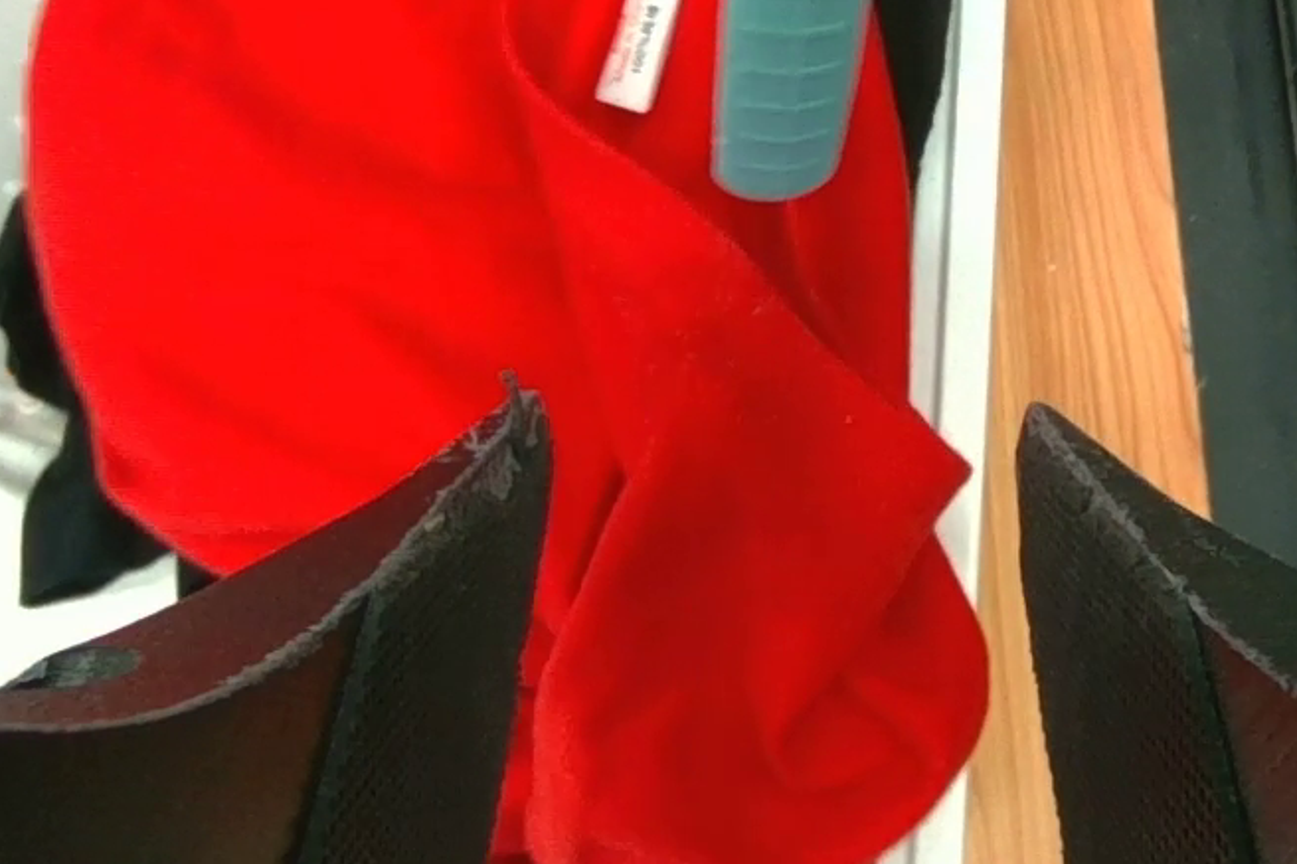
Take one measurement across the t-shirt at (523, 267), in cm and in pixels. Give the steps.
Real size: about 16.2 cm
Edges: (63, 353), (911, 196)
Size in the image = sqrt((911 - 63)^2 + (353 - 196)^2) = 862 px
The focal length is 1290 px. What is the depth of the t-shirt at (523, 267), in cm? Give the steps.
Distance = focal length * real size / size in the image = 1290 * 16.2 / 862 = 24.2 cm
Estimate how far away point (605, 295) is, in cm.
21.4
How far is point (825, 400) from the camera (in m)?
0.189
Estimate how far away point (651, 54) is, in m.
0.231
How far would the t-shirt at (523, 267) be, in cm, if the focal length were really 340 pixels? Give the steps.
Distance = focal length * real size / size in the image = 340 * 16.2 / 862 = 6.4 cm
